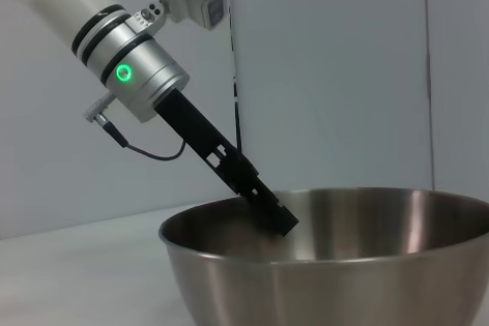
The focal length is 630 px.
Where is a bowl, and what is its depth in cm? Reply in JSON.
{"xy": [338, 313], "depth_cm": 31.8}
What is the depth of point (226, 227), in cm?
48.5
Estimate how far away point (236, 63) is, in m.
1.03
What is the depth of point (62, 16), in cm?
48.6
